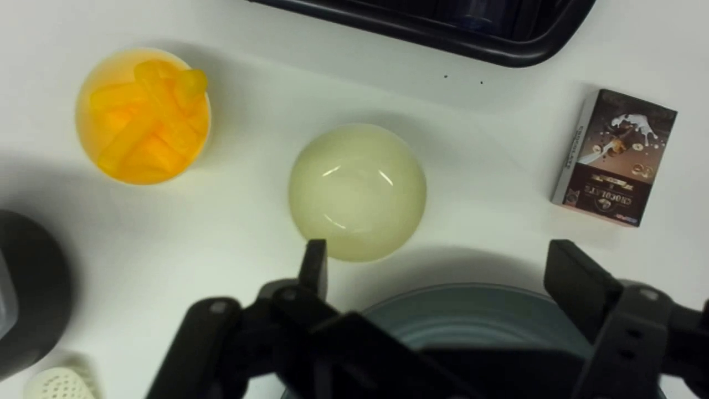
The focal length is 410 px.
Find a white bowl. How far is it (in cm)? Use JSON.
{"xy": [107, 71], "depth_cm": 24.1}
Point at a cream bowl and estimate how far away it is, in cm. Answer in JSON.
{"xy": [357, 193], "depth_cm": 28.0}
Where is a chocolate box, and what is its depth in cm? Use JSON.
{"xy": [621, 160], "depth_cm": 25.1}
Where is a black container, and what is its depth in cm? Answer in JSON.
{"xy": [421, 34], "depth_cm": 23.6}
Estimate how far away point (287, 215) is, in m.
0.282
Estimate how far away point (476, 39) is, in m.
0.235
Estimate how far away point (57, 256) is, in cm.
27.3
